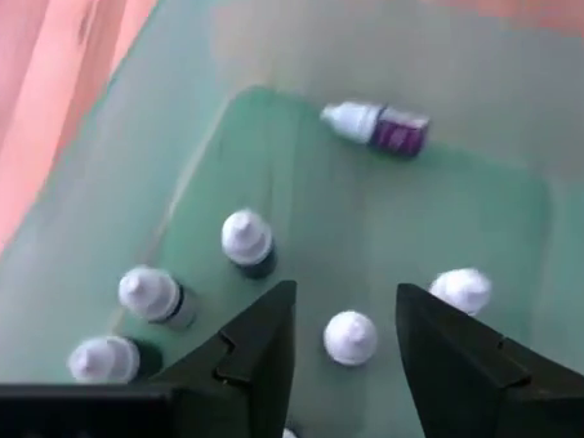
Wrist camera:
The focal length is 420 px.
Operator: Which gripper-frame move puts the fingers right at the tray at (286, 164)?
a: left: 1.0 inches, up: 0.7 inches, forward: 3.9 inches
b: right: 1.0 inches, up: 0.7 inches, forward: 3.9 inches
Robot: a
